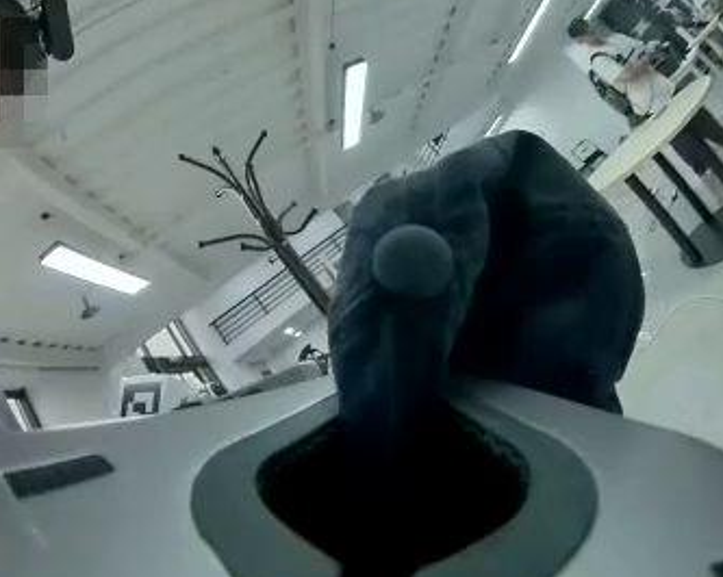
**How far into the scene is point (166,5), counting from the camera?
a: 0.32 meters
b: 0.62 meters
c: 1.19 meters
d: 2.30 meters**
c

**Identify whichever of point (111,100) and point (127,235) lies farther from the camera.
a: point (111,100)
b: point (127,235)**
b

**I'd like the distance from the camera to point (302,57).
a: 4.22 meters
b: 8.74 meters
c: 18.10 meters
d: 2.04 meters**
d

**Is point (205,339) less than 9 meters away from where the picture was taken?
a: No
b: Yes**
b

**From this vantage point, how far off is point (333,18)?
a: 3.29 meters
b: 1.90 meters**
b

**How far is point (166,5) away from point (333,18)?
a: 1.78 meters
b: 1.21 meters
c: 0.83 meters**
b

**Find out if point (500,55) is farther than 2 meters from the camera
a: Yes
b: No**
a

